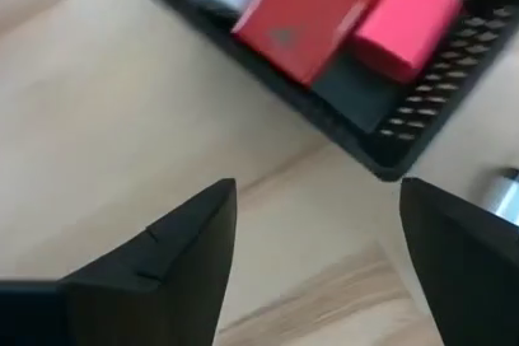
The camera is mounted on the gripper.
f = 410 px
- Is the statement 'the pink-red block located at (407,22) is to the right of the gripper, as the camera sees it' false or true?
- true
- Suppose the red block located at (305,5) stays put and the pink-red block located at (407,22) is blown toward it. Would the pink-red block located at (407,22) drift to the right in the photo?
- no
